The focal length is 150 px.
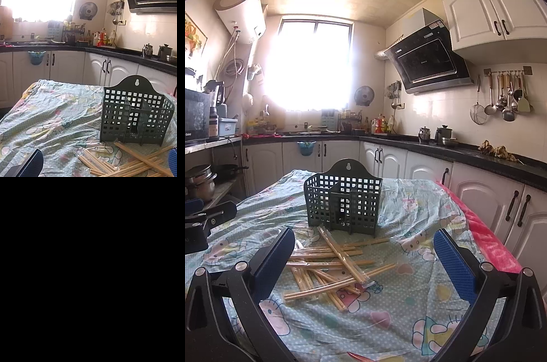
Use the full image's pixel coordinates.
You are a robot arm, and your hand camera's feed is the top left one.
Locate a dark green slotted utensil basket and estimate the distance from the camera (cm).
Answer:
(134,116), 35.3 cm

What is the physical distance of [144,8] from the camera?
5.073 ft

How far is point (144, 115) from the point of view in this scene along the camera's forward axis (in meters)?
0.34

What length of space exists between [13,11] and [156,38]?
1840mm

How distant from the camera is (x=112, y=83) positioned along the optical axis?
1404 mm

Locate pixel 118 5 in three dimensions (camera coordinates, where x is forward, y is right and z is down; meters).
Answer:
(2.037, 0.407, -1.265)

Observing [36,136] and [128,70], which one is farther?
[128,70]

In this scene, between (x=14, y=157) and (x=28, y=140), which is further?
(x=28, y=140)

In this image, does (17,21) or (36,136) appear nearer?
(36,136)

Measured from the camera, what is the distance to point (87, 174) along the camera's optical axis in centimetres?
25.9

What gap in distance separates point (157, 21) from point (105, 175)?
1.75 m

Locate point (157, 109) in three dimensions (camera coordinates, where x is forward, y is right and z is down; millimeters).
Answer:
(335, 164, 48)

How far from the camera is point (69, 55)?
1698 mm

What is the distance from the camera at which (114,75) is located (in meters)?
1.37

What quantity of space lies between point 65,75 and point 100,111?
4.169 feet

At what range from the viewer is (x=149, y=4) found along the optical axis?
57.03 inches

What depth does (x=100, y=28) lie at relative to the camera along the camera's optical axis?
2.33 meters

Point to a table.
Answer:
[44,125]

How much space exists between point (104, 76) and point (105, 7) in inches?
57.21
